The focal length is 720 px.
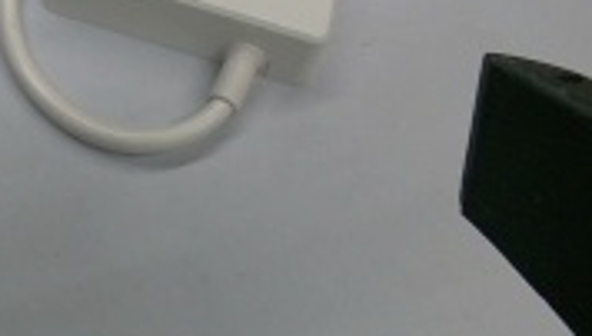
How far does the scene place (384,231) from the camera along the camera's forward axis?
0.706 feet

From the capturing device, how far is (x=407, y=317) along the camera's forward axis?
0.21 m

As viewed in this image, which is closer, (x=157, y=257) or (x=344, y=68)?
(x=157, y=257)

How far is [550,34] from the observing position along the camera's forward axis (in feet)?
0.87

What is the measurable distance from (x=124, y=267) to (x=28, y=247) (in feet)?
0.08

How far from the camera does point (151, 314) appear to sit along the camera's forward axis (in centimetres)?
18.6

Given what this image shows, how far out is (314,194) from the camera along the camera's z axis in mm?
213

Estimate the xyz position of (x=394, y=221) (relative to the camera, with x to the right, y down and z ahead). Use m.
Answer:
(0.026, 0.015, 0.217)

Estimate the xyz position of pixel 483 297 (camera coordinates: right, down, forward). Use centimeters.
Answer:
(5.0, 3.5, 21.6)

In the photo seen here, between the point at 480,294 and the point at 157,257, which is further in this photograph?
the point at 480,294

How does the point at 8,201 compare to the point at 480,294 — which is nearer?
the point at 8,201

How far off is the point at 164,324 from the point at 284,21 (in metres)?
0.09

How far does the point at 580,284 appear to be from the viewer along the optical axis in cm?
9.5

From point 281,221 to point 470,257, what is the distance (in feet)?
0.18

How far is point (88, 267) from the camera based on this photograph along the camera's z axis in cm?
18.5

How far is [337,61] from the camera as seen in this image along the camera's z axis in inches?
9.22

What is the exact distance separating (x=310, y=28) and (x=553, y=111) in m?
0.12

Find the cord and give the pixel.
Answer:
(41, 91)
